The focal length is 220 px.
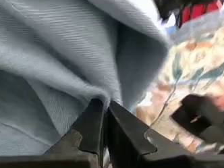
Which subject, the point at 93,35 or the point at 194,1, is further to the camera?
the point at 194,1

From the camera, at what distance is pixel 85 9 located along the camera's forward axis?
0.100 metres

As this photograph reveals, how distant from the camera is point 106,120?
9.2 cm

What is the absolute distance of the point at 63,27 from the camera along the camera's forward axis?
0.096 m

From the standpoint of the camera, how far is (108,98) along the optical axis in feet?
0.355

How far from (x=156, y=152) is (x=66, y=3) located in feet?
0.239

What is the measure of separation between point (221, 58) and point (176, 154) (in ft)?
7.560

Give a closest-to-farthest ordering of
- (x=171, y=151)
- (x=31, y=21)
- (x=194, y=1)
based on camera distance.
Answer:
1. (x=171, y=151)
2. (x=31, y=21)
3. (x=194, y=1)

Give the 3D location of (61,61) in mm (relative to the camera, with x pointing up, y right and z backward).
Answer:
(11, -25, -106)

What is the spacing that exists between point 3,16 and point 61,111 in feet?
0.194

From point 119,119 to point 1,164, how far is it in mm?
54

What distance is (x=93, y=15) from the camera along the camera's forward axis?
10.3cm

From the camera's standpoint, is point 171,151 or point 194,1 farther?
point 194,1

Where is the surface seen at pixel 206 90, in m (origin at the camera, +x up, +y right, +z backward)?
(-0.057, 0.838, -2.077)

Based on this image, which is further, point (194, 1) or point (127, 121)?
point (194, 1)

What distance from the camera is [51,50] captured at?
105 mm

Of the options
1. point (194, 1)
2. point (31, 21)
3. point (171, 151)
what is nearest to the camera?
point (171, 151)

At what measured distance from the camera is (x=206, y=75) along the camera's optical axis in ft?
7.023

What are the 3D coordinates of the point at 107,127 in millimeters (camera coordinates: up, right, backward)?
(-19, -2, -94)

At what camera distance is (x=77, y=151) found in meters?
0.060

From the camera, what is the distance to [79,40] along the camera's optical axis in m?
0.100

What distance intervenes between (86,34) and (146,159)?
0.065 metres
